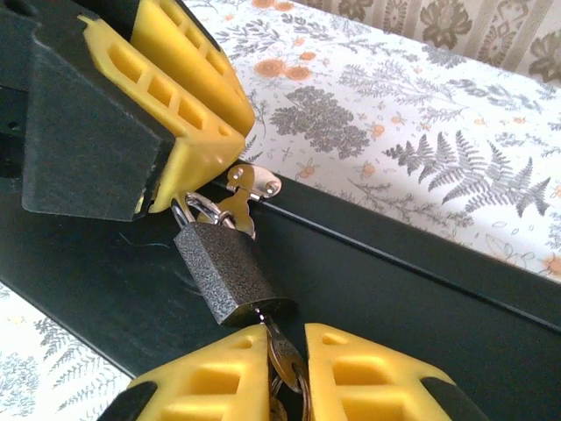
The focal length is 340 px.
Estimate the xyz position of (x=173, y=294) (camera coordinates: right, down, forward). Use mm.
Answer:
(-37, 28, 114)

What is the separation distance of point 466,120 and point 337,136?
146 millimetres

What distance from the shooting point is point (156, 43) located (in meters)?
0.127

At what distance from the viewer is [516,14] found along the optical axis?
39.0 cm

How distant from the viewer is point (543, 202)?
31.5 centimetres

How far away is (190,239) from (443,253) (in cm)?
7.9

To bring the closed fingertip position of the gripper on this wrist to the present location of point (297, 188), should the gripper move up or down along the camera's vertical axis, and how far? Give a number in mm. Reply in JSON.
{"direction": "up", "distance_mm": 44}

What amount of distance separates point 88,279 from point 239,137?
2.94 inches

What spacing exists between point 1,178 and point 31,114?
0.036 meters

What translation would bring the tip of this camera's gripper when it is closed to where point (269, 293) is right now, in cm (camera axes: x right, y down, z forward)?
(-0.5, -1.3, 0.0)

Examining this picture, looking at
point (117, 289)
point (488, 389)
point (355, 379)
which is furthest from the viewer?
point (117, 289)

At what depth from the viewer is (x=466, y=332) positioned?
10.0cm

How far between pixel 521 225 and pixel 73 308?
0.344 meters

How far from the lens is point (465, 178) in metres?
0.338

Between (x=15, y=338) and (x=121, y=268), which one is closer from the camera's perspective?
(x=121, y=268)

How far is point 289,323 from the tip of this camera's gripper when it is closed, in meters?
0.010

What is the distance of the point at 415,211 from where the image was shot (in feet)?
1.060

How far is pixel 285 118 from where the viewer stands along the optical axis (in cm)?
40.8

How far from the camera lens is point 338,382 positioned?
0.236 ft

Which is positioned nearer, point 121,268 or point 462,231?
point 121,268

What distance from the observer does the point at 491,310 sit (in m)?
0.101

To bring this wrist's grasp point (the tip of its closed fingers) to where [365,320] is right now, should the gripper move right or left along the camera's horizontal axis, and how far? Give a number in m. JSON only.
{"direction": "right", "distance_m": 0.024}

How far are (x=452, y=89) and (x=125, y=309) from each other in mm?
431

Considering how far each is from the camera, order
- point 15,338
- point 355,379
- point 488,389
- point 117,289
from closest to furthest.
1. point 355,379
2. point 488,389
3. point 117,289
4. point 15,338

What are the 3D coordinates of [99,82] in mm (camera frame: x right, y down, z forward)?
(-45, -31, 83)

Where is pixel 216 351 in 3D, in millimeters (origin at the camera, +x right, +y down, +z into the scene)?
(-15, 31, 75)
